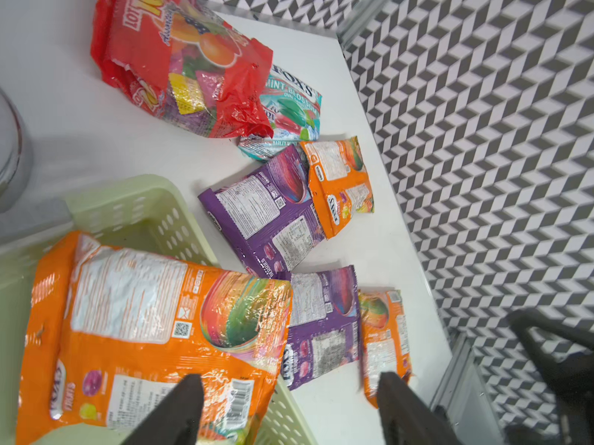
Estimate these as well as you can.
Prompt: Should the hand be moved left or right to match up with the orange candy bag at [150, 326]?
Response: left

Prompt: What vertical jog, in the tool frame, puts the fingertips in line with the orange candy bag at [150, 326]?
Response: down by 1.9 inches

